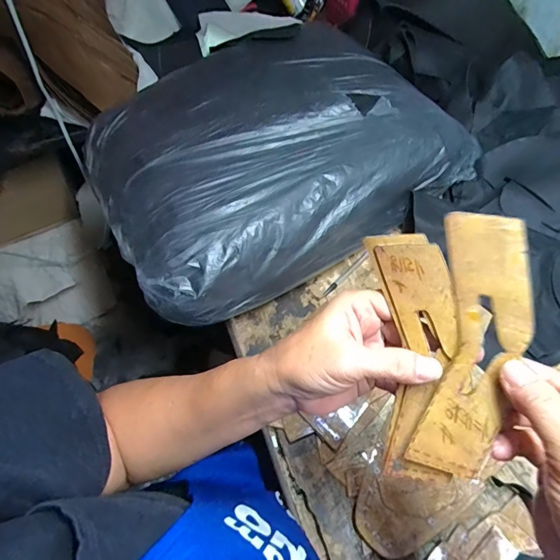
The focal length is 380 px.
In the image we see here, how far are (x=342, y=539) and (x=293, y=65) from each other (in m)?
0.617

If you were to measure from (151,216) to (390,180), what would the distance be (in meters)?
0.311

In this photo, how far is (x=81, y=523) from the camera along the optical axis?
18.5 centimetres

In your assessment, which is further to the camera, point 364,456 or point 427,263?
point 364,456

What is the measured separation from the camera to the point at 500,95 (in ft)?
1.851

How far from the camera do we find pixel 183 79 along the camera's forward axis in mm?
571

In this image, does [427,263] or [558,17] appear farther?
[558,17]

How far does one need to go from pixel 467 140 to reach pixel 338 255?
24.3cm

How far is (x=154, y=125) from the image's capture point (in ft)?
1.729

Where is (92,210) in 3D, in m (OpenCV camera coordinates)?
(-0.543, -0.200, 1.099)

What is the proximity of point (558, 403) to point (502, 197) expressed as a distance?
44.5 cm

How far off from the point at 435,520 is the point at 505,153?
0.496 metres

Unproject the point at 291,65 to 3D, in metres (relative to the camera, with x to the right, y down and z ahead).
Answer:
(0.018, -0.325, 0.575)

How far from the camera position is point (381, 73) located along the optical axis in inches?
21.79

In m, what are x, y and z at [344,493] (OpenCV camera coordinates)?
(0.067, 0.222, 0.395)

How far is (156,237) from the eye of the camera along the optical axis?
1.526 feet

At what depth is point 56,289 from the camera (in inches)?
41.72

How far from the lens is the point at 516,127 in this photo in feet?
1.839

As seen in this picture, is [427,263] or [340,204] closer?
[427,263]

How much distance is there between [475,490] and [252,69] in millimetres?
611

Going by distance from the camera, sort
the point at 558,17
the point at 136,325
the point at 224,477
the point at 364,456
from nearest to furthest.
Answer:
the point at 364,456
the point at 224,477
the point at 558,17
the point at 136,325

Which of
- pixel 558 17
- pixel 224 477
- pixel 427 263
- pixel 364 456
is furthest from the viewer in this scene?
pixel 558 17

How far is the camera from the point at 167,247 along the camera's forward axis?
0.450 m
